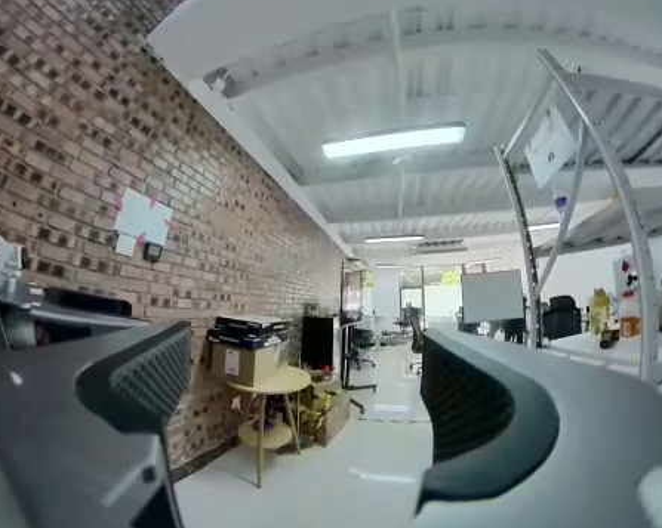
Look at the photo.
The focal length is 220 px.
> Measure how far the surface at (412, 95) and the surface at (283, 193) are from each other.
1: 238 centimeters 2: 160 centimeters
2
> Estimate, in the real 3D scene, the distance from the surface at (286, 292) to the surface at (486, 157).
1: 442 centimeters 2: 277 centimeters
2
> Tell me the distance from the camera to the surface at (498, 278).
1: 351 centimeters 2: 175 centimeters
1
> the depth at the surface at (462, 231)?
1: 242 centimeters 2: 75 centimeters 3: 135 centimeters 4: 432 centimeters
4
> Need the farther of the surface at (486, 157) and the surface at (382, 31) from the camera.
1: the surface at (486, 157) 2: the surface at (382, 31)
1
> Not the pixel distance, the real one: how far is the surface at (382, 31) from the surface at (498, 278)?
1: 396 centimeters 2: 171 centimeters 3: 261 centimeters
1
